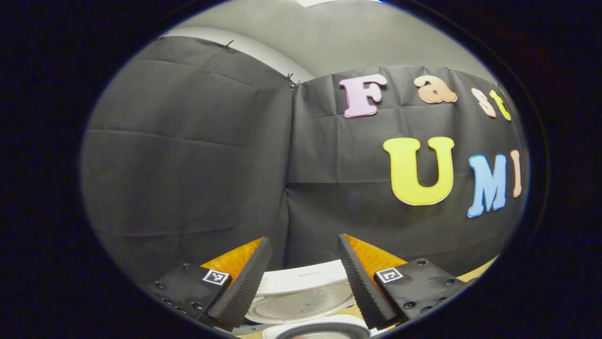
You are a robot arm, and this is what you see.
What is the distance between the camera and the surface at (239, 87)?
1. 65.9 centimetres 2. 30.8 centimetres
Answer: 1
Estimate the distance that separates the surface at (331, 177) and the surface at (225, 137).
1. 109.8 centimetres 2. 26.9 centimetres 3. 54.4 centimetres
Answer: 3
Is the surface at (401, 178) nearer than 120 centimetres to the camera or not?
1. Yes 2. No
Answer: 1
